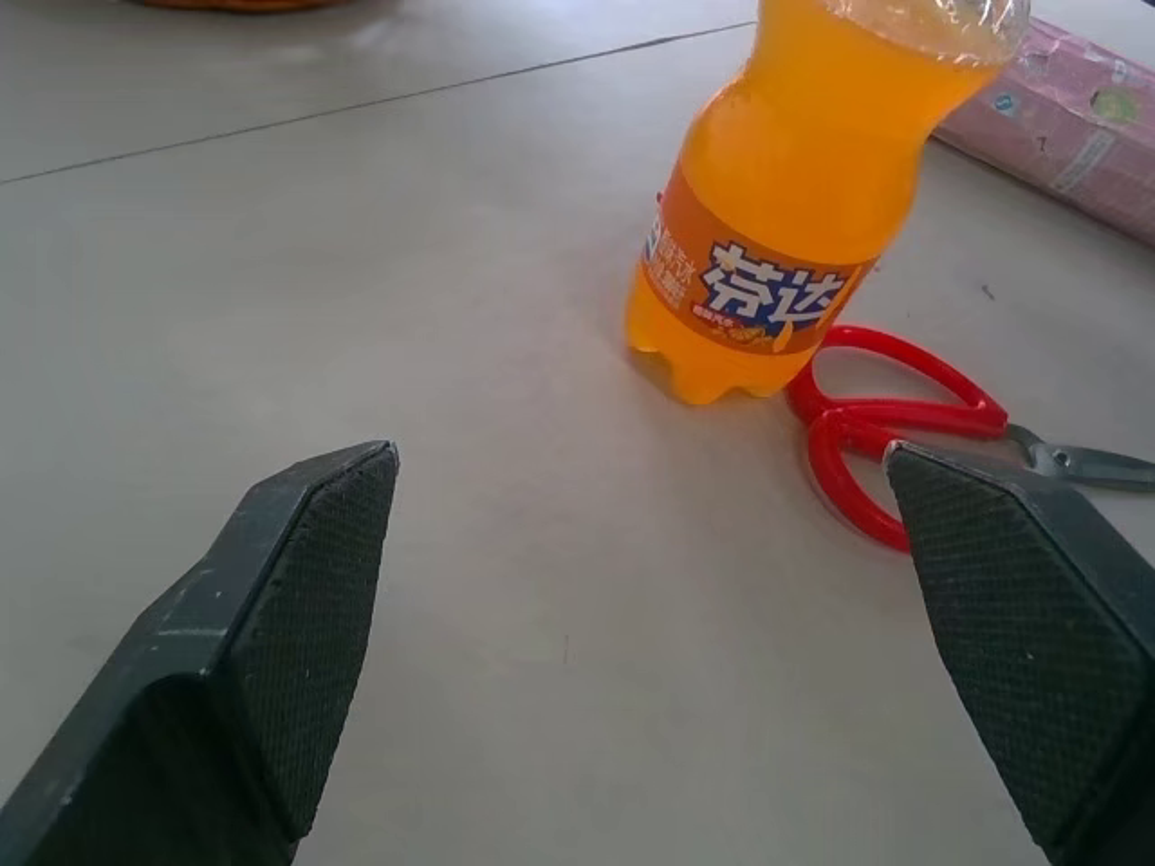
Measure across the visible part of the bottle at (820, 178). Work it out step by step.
True size ≈ 5.5 cm
Opposite edges: (707, 103), (897, 229)
Size in pixels = √((897 - 707)² + (229 - 103)²) = 228 px
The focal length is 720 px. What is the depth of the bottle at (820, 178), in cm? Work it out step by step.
Depth = focal length · true size / size in pixels = 720 · 5.5 / 228 = 17.4 cm
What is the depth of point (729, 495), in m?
0.19
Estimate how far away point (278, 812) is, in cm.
6.5
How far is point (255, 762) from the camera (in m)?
0.06
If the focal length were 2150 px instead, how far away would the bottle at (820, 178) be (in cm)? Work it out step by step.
Depth = focal length · true size / size in pixels = 2150 · 5.5 / 228 = 51.9 cm
